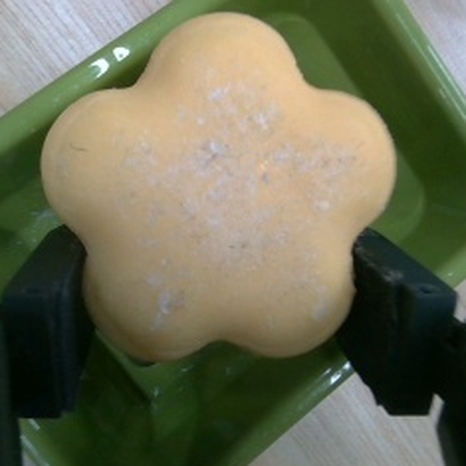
Question: Is the soap supposed to come closer to the camera or go farther from the camera to get to the green dish at column 449, row 167?
Answer: Farther

Question: Locate the soap first; is the green dish at column 449, row 167 on its left or right side in the image?
Answer: Right

Question: Looking at this image, is the soap too wide for a gripper whose fingers open to 3 in?
Answer: No

